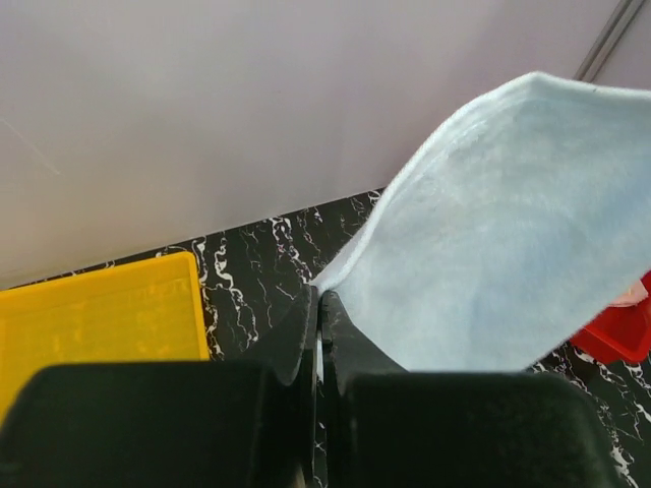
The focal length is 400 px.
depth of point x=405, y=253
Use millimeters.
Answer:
183 mm
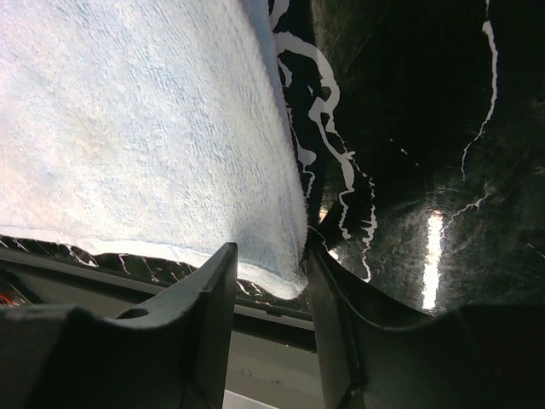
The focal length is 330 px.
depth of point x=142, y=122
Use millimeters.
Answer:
130 mm
